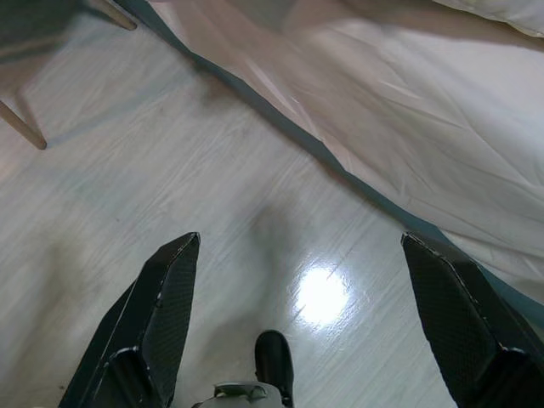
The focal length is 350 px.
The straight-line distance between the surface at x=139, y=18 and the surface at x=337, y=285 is seven hundred fifty-nine millimetres.
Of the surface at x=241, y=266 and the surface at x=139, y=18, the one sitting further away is the surface at x=139, y=18.
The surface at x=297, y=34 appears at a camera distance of three hundred fifty-two millimetres.
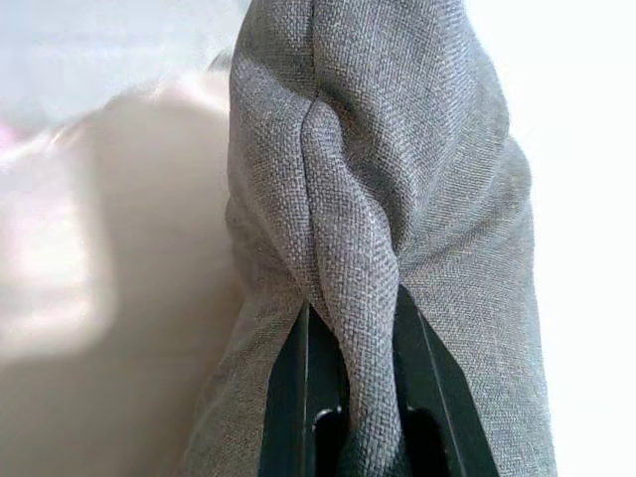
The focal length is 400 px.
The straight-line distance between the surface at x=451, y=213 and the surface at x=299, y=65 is fifty-eight millimetres.
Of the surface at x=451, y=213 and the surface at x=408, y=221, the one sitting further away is the surface at x=451, y=213.
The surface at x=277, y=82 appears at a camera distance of ninety-seven millimetres.
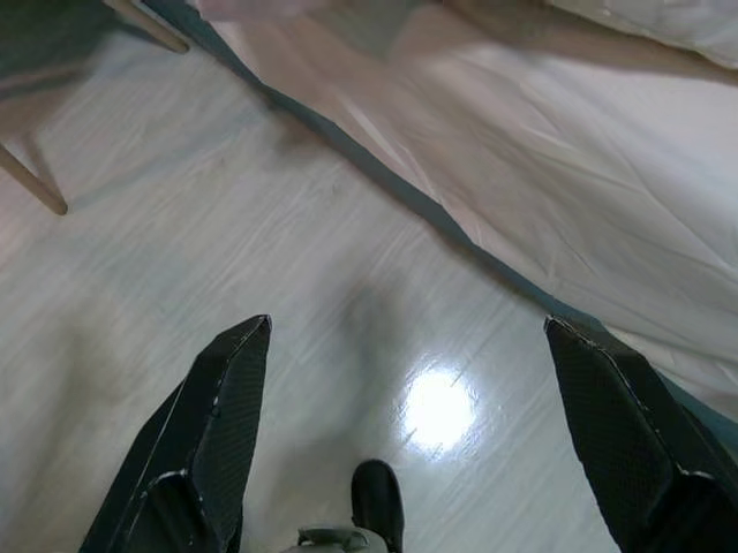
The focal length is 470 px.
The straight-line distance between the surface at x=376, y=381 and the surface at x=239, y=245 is three hundred ten millimetres.
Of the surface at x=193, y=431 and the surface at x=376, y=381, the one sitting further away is the surface at x=376, y=381.
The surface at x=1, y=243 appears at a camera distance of eight hundred fourteen millimetres.
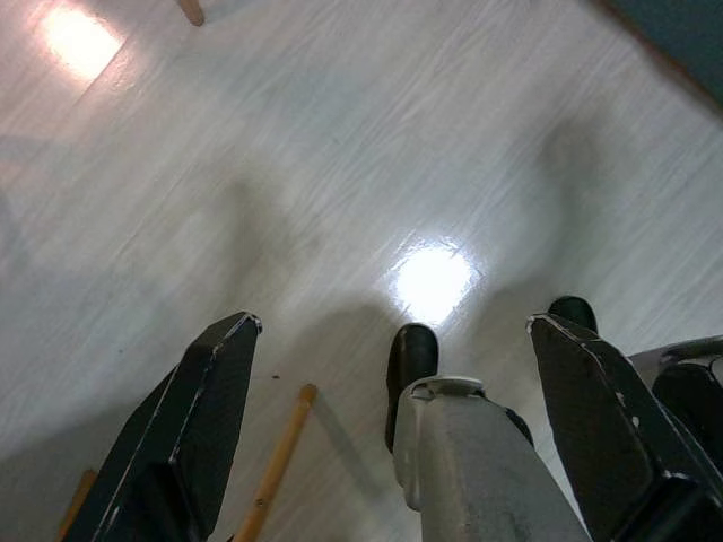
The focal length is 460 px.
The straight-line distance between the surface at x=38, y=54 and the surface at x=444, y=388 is seven hundred thirty-seven millimetres.
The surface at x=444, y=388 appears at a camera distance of three hundred fifty millimetres.
